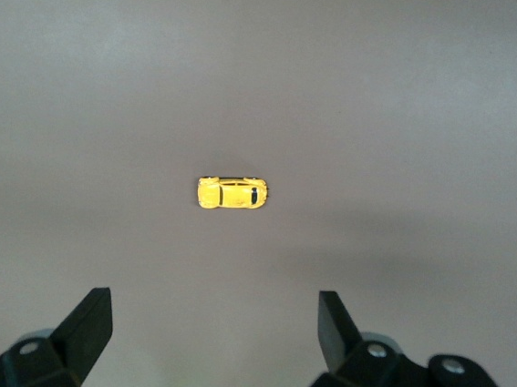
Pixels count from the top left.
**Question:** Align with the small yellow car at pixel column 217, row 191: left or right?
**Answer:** It's left for the small yellow car at pixel column 217, row 191.

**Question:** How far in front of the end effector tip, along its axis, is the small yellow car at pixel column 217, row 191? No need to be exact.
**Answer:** Approx. 14in.

